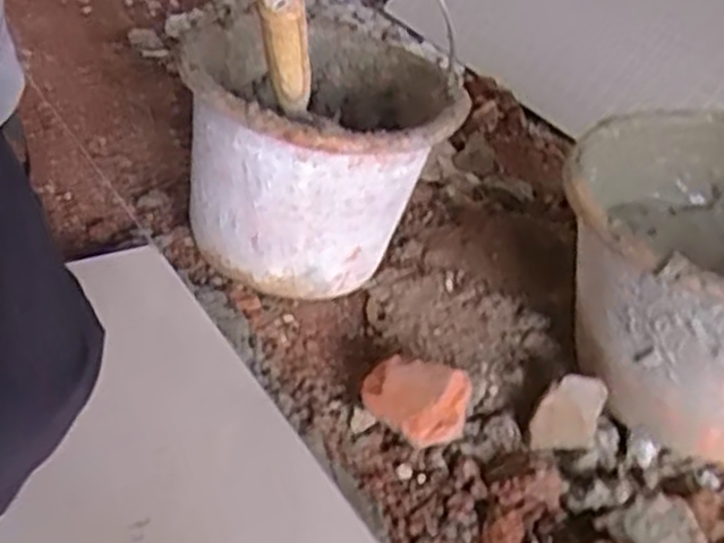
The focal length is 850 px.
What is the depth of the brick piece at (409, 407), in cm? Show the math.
Endpoints: (360, 394), (472, 394)
Real size ≈ 9.1 cm
Size in the image = 472 - 360 = 112 px
Distance from the camera = focal length × real size / size in the image = 850 × 9.1 / 112 = 69.1 cm
